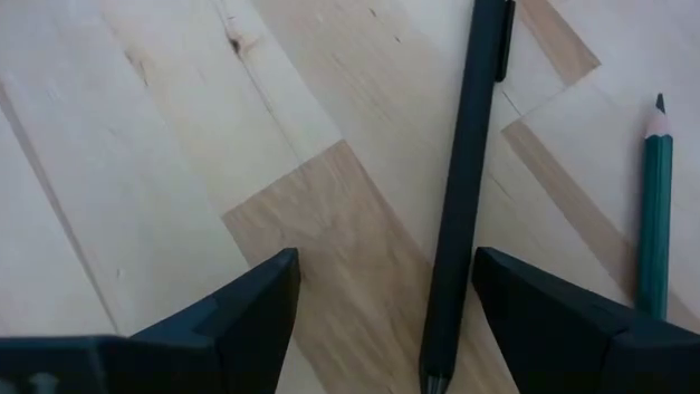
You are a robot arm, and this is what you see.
Operator: Based on this photo, what's the distance between the black pen at (461, 198) and the green pencil at (657, 209)?
Robot: Between the black pen at (461, 198) and the green pencil at (657, 209), the distance is 6 cm.
Operator: I want to know how far point (24, 352) is from point (127, 159).
Robot: Taking depth into account, point (24, 352) and point (127, 159) are 9 cm apart.
Operator: Could you estimate how far point (127, 159) is from the camera?
Robot: From where the picture was taken, point (127, 159) is about 11 cm away.
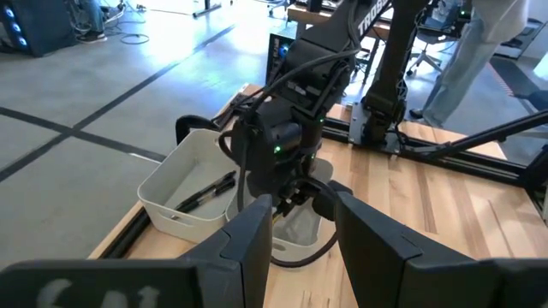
Operator: Based on this photo, what's the distance between point (189, 62) and the white plastic bin at (175, 192)?
Robot: Between point (189, 62) and the white plastic bin at (175, 192), the distance is 280 cm.
Operator: I want to know how far point (59, 226) is from point (454, 180).
Robot: Taking depth into account, point (59, 226) and point (454, 180) are 168 cm apart.
Operator: Could you estimate how far the white plastic bin at (175, 192) is from the camera?
Robot: From where the picture was taken, the white plastic bin at (175, 192) is about 51 cm away.
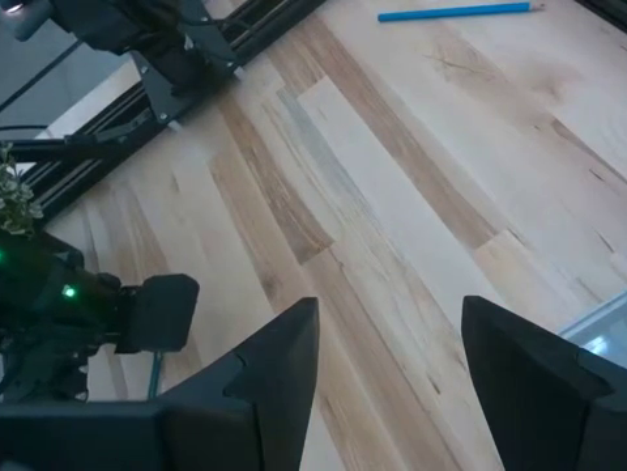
Operator: Based on this photo, what's the distance between point (562, 76) and point (395, 87)?
Robot: Between point (562, 76) and point (395, 87), the distance is 16 cm.
Operator: I want to know how far point (503, 440) is from point (89, 289).
Robot: Taking depth into account, point (503, 440) and point (89, 289) are 33 cm apart.
Operator: Could you estimate how far point (503, 440) is from the camera?
Robot: From where the picture was taken, point (503, 440) is about 8 cm away.
